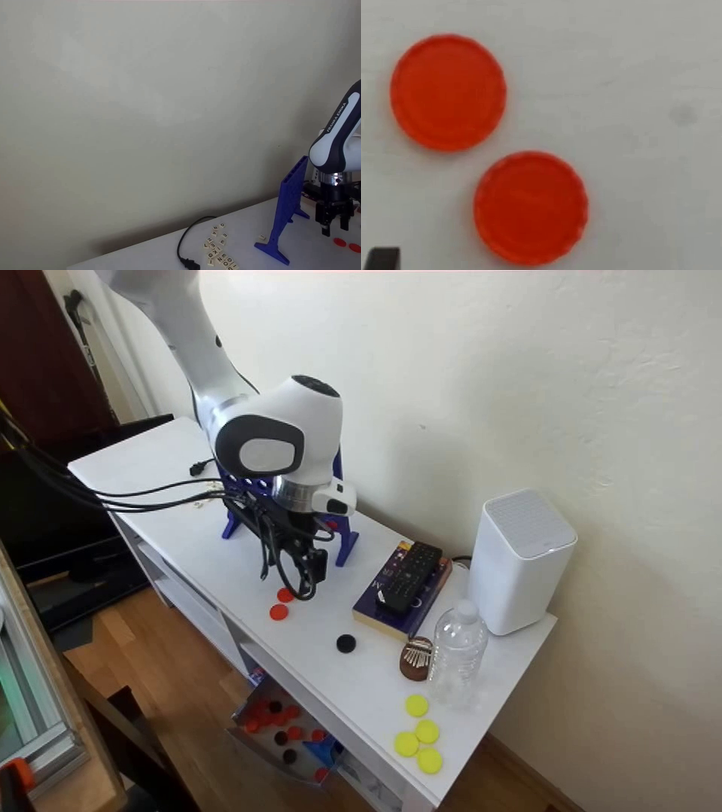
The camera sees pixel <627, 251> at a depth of eight inches.
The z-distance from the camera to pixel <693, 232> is eight inches.
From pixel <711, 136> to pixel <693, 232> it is one inch.
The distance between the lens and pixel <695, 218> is eight inches.
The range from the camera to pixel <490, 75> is seven inches.
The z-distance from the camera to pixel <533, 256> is seven inches.
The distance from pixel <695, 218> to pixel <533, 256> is two inches.
